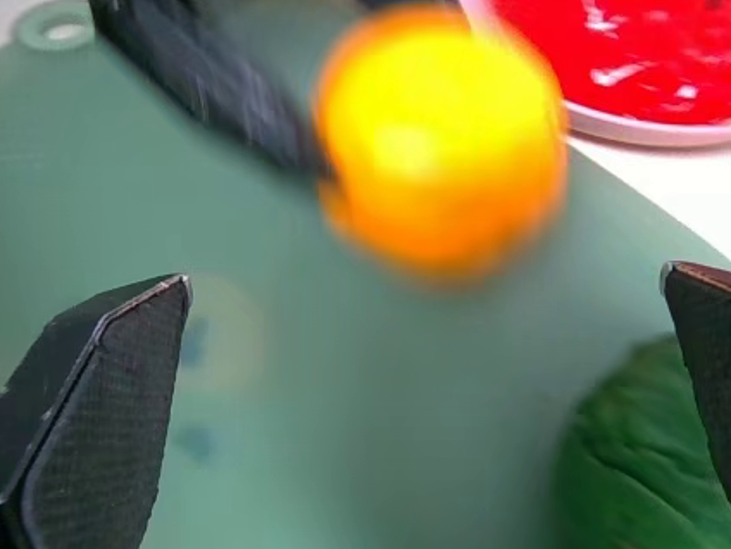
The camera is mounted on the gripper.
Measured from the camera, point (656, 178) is 249 mm away.
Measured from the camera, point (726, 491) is 86 mm away.
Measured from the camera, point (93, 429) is 68 mm away.
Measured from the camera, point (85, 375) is 68 mm away.
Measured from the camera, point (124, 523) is 76 mm away.
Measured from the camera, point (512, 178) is 139 mm away.
